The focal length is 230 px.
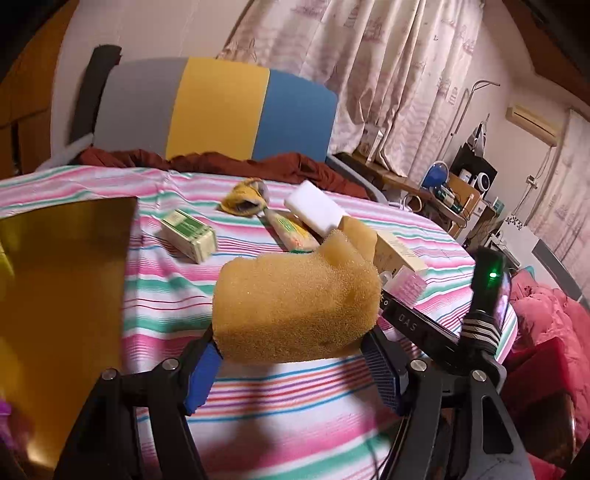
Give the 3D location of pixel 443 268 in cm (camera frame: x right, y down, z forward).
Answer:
(35.2, 2.5, 44.7)

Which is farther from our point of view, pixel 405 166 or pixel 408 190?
pixel 405 166

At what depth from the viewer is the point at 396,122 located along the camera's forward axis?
3.608 feet

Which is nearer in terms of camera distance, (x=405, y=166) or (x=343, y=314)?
(x=343, y=314)

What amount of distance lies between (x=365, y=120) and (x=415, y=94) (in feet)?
1.36

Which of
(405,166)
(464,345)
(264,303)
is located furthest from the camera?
(405,166)

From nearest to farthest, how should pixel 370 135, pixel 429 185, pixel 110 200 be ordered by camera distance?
pixel 110 200
pixel 370 135
pixel 429 185

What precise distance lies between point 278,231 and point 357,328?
24.0 cm

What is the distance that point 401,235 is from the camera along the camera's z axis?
19.87 inches

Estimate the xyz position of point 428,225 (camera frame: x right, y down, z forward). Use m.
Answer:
(0.471, -0.115, 0.684)

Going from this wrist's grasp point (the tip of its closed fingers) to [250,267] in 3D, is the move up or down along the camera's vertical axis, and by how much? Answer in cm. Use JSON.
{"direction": "up", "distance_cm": 3.0}

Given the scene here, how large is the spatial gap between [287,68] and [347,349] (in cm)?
129.7

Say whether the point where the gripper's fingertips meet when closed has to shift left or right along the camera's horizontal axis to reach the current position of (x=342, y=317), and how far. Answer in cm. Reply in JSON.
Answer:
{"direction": "right", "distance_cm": 2.0}

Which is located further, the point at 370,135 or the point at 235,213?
the point at 370,135

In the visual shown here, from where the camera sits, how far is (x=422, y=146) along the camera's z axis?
131.7 cm

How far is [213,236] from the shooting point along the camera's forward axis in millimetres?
231

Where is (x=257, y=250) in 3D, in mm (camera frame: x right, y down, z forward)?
(-44, -9, 280)

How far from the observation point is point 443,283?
0.39 metres

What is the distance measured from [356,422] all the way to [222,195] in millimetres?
374

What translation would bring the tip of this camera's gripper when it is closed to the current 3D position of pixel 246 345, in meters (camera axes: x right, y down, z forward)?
(-0.019, 0.001, -0.043)

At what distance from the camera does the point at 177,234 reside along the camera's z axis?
21.9 cm

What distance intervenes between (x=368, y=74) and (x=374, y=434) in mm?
1406

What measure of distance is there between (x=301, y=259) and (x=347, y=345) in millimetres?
47

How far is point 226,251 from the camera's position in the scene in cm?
26.0

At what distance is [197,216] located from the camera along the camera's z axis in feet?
0.94

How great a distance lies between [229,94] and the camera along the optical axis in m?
0.73

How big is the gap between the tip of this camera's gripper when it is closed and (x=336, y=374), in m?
0.09
